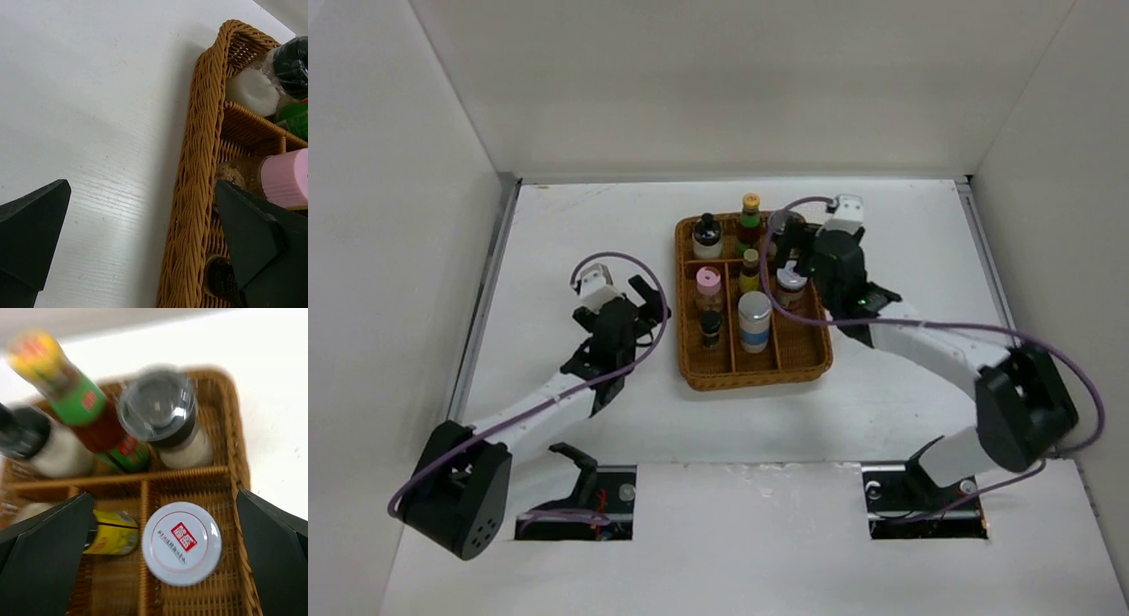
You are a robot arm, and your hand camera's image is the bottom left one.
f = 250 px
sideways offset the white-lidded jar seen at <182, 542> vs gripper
0.012 m right
